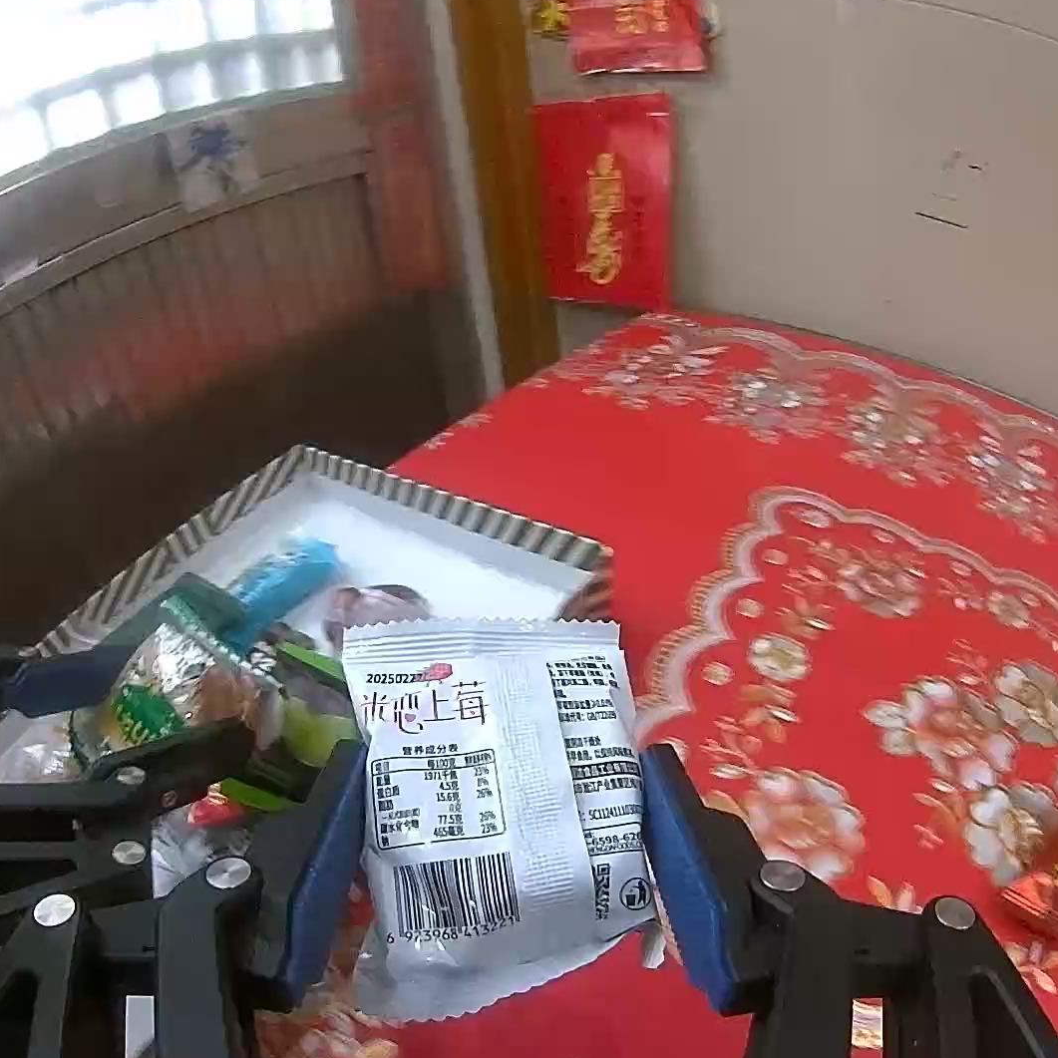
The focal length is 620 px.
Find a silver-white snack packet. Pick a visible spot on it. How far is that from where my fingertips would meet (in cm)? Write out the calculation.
Where the fingertips would meet: pixel (507, 782), depth ~ 12.9 cm
Silver-white snack packet: pixel (506, 810), depth ~ 10.4 cm
Ahead = object depth - fingertip depth = 10.4 - 12.9 = -2.5 cm
Right of the fingertips ~ 0.0 cm
Down from the fingertips ~ -0.2 cm
Distance = sqrt(ahead**2 + right**2 + down**2) = sqrt((-2.5)**2 + 0.0**2 + (-0.2)**2) = 2.5 cm
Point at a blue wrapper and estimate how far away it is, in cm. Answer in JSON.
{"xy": [296, 572], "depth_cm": 30.3}
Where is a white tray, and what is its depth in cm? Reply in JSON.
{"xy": [411, 496], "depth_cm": 32.3}
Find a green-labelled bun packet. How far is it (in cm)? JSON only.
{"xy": [181, 700], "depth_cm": 15.8}
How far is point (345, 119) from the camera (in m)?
0.443
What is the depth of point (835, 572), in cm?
28.8
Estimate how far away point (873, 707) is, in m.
0.228
